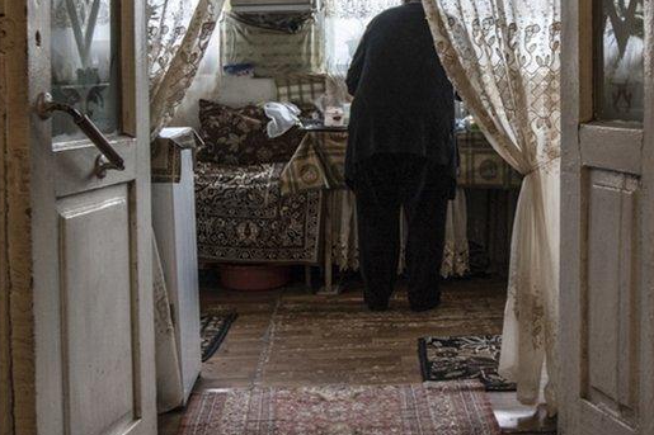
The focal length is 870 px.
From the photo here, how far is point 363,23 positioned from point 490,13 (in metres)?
2.68

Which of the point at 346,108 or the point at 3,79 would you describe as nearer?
the point at 3,79

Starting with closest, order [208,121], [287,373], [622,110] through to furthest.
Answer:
[622,110] < [287,373] < [208,121]

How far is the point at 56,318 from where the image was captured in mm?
2109

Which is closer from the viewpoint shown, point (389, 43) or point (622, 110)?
point (622, 110)

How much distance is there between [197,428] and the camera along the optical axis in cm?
303

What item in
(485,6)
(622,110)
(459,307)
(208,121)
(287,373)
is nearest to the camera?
(622,110)

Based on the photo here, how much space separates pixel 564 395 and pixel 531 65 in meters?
1.12

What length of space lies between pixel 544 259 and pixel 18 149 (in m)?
1.80

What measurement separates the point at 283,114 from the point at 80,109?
9.53 ft

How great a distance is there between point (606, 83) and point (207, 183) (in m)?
2.85

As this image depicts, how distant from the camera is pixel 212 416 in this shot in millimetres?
3126

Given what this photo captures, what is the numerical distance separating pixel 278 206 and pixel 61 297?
8.75ft

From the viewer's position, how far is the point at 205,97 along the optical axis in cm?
563

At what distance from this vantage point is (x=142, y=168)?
2.61 metres

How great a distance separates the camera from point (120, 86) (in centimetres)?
257

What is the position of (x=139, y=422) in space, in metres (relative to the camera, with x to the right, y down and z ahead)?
(-0.54, 0.59, 2.62)

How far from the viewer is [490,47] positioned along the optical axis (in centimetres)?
298

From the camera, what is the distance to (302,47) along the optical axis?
5642 millimetres

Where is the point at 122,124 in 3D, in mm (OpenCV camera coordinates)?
(-592, -273, 2565)

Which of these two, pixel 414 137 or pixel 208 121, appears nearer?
pixel 414 137

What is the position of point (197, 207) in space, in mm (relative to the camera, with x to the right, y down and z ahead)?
(-699, -61, 4803)

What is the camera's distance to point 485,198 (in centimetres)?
511
